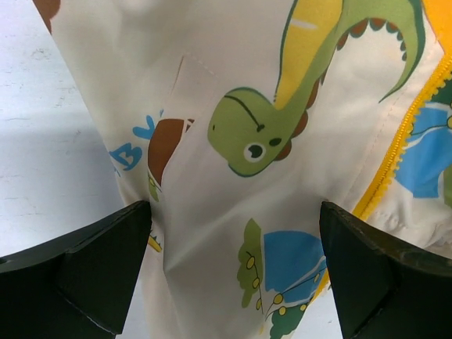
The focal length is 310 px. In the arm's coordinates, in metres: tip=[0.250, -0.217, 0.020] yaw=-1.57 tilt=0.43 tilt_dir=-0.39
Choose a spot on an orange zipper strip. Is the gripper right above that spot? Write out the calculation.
Orange zipper strip: pixel (407, 131)
Where the gripper would land: (233, 208)
Gap right in the image ≈ 0.081 m
Gap up in the image ≈ 0.036 m
Image right, in the arm's axes = (cos(yaw), sin(yaw)) = (cos(-1.57), sin(-1.57)) = (0.001, -1.000)
Image up, in the arm's axes = (-sin(yaw), cos(yaw)) = (1.000, 0.001)
Move = gap right · image right + gap up · image up = 0.081 · (0.001, -1.000) + 0.036 · (1.000, 0.001) = (0.036, -0.081) m
Target = tip + move = (0.250, -0.217) + (0.036, -0.081) = (0.286, -0.298) m
Length of the move = √(0.036² + (-0.081)²) = 0.089 m
Lined up (within 0.02 m)? 0.089 ≥ 0.02, so no
